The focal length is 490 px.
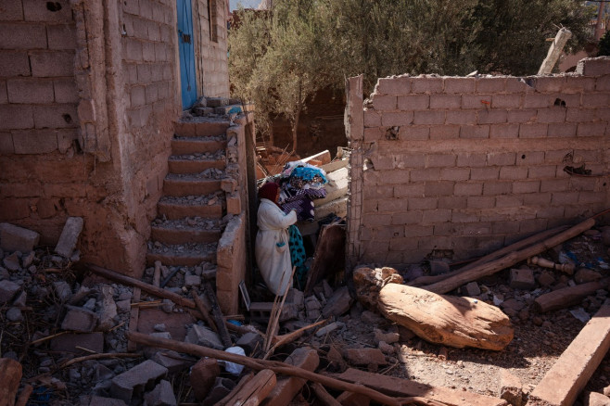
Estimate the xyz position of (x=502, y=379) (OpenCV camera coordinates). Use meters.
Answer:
(1.65, 1.47, 4.08)

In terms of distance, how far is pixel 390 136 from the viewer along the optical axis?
5762 millimetres

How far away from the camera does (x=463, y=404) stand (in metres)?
3.78

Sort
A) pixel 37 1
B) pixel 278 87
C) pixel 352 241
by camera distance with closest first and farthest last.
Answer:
pixel 37 1, pixel 352 241, pixel 278 87

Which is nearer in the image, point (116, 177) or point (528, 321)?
point (116, 177)

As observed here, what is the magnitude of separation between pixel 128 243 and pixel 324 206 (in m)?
3.51

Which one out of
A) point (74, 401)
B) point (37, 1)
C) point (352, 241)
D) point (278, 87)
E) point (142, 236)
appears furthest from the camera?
point (278, 87)

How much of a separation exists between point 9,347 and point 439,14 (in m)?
11.4

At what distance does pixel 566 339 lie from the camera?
16.5 feet

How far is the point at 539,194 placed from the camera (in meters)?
6.21

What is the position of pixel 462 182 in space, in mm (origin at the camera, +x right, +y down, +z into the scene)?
(1935, -257, 6039)

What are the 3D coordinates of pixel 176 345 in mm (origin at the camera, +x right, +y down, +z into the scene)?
(-984, 1091, 3760)

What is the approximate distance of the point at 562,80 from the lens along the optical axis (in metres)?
5.85

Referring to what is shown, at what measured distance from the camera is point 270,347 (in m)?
4.14

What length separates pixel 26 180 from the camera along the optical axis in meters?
4.45

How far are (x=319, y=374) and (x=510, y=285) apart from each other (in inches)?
123

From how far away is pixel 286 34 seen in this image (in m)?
14.6

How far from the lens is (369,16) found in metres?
12.8

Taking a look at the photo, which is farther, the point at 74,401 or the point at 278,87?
the point at 278,87

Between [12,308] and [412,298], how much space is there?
140 inches

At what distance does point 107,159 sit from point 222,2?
7.68 m

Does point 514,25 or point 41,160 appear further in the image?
point 514,25

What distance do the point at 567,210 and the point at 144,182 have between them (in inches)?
206
